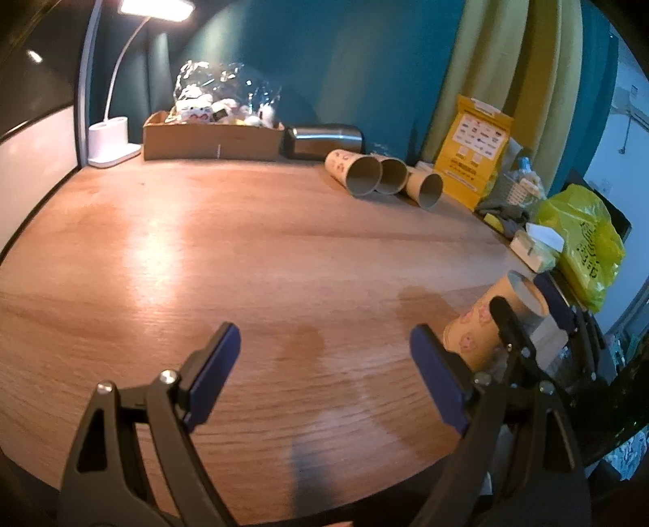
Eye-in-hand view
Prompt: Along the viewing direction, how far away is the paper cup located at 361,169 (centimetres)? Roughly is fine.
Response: 41 cm.

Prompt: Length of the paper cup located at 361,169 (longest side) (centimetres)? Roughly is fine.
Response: 10 cm.

